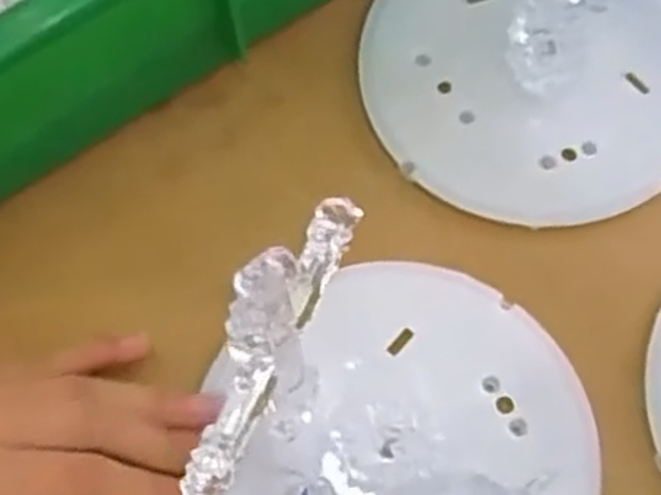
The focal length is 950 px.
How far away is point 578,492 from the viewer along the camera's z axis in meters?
0.301

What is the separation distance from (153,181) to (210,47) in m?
0.055

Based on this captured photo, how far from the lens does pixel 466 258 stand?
1.110 feet

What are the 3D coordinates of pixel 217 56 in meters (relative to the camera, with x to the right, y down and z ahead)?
(-0.043, -0.073, 0.366)

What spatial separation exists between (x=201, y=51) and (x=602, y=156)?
0.501ft

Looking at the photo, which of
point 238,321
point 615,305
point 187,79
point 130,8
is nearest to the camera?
point 238,321

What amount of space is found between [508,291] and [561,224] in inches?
1.27

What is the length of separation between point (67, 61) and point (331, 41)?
112 mm

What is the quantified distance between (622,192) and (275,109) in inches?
5.25

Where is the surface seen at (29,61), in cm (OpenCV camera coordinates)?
(-9.0, -5.6, 28.5)

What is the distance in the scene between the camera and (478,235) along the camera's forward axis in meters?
0.343

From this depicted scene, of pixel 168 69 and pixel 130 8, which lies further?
pixel 168 69

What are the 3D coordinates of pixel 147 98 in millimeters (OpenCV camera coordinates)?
(-70, -57, 362)

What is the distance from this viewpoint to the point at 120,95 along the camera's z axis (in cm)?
34.8

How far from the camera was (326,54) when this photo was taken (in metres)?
0.371

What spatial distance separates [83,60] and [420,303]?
0.138 meters

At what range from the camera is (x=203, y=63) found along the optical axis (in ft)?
1.195

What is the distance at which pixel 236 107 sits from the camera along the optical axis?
1.216 feet

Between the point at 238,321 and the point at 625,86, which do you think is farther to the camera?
the point at 625,86

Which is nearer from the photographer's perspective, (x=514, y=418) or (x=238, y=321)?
(x=238, y=321)

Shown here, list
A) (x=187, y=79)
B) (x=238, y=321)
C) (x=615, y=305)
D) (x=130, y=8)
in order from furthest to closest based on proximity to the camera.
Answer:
(x=187, y=79), (x=615, y=305), (x=130, y=8), (x=238, y=321)

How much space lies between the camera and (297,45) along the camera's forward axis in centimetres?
37.5

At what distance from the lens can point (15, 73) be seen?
284 millimetres
